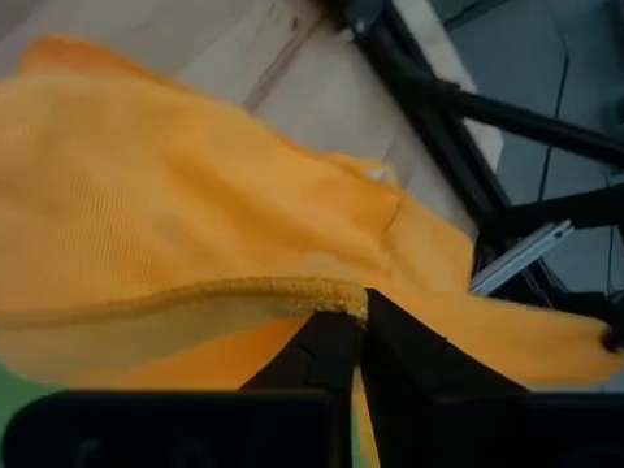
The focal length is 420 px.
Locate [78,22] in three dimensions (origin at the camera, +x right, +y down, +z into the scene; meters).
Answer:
(-0.137, -0.124, 0.248)

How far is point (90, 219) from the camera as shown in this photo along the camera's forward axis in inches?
7.90

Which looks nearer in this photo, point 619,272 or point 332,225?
point 332,225

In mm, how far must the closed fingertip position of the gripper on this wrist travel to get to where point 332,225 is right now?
235

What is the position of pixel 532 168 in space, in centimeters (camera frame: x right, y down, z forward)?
(162.8, -48.5, 306.3)

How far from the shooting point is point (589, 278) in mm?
3608

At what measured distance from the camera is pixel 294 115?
35.6 cm

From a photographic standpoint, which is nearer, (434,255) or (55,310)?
(55,310)

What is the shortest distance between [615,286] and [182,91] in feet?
16.239

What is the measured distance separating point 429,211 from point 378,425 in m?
0.404

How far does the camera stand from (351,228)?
358 mm

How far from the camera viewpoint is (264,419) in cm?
3.4

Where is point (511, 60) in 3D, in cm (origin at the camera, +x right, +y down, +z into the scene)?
(143.4, -124.7, 298.3)

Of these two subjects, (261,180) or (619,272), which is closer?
(261,180)

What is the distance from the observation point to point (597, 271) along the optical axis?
3.783m

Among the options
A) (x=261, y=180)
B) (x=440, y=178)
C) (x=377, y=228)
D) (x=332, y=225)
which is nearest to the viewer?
(x=261, y=180)

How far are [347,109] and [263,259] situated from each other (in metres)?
0.192

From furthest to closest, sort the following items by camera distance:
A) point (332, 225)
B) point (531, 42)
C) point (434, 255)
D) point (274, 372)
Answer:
point (531, 42)
point (434, 255)
point (332, 225)
point (274, 372)

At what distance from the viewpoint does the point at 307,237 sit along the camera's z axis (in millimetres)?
318

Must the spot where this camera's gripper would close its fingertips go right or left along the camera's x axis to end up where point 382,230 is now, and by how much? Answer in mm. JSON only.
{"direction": "right", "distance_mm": 53}

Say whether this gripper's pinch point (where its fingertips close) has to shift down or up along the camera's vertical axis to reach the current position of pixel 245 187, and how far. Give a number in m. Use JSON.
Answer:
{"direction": "up", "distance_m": 0.051}

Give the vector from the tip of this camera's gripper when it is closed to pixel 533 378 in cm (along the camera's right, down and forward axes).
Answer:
(10.0, 5.3, 9.9)

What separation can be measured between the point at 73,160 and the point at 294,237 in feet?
0.503

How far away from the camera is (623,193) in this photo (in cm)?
43.8

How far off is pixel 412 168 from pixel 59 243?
1.202 ft

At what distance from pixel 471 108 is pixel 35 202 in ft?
1.290

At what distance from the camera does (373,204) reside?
1.229 feet
